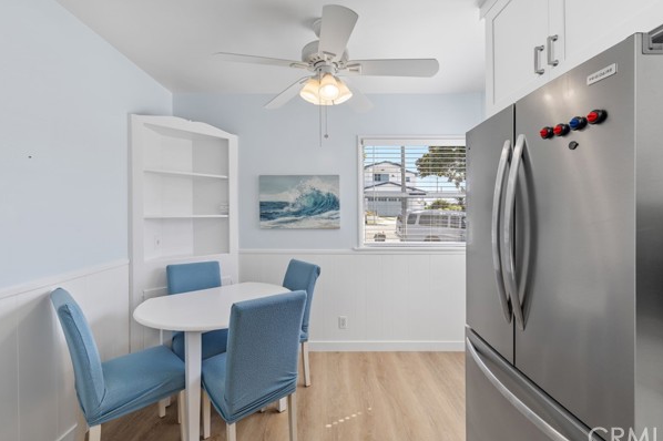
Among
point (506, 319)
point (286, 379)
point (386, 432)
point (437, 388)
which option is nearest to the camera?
point (506, 319)

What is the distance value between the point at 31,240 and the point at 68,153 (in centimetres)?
55

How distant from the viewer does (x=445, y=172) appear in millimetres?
3158

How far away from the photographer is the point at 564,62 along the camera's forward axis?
44.7 inches

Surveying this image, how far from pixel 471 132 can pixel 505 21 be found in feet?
2.08

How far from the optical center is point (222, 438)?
6.30 ft

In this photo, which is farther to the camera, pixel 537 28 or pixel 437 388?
pixel 437 388

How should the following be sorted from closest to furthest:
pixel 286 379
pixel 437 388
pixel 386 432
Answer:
pixel 286 379 < pixel 386 432 < pixel 437 388

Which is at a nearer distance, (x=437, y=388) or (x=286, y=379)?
(x=286, y=379)

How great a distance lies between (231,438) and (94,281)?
1364 mm

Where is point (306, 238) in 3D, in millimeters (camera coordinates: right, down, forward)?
(-248, 179, 3131)

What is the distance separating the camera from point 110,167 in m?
2.23

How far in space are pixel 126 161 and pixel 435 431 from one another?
9.40 feet

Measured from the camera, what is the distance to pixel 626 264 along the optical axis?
0.67 m

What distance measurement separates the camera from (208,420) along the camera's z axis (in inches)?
75.1

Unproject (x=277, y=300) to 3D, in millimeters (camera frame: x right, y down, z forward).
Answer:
(-251, 374, 1480)

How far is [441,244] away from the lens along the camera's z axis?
310 centimetres

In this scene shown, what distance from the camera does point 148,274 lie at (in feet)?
8.34

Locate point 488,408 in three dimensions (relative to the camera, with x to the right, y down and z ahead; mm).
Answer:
(616, 738, 1253)

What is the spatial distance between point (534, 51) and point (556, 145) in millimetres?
663

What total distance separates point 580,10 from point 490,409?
4.81 ft

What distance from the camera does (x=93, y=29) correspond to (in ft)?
6.57

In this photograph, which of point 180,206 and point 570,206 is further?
point 180,206
